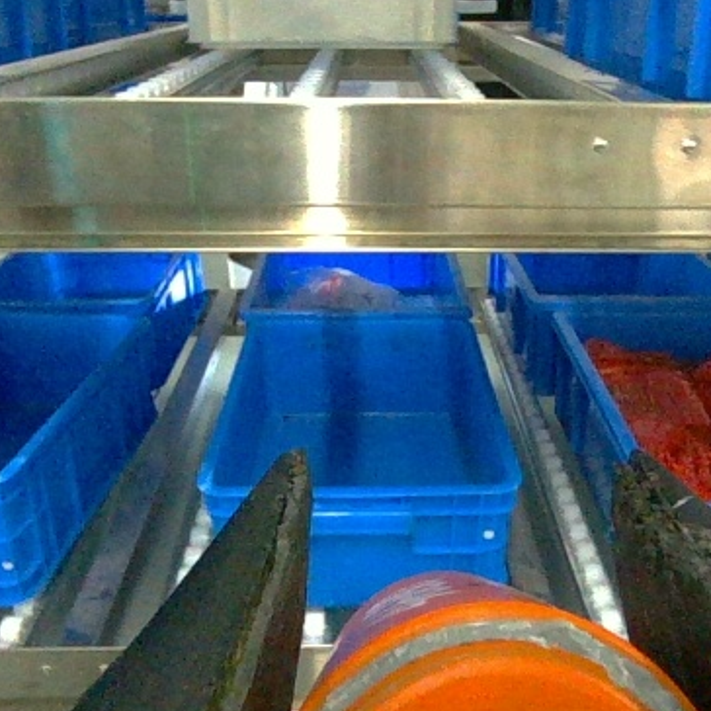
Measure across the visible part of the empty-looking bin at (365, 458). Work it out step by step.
Real size ≈ 32.2 cm
Edge pixels: (200, 476), (509, 443)
Apparent size = √((509 - 200)² + (476 - 443)²) = 311 px
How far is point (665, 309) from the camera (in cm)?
115.0
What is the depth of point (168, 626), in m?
0.068
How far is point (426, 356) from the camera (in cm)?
116.3
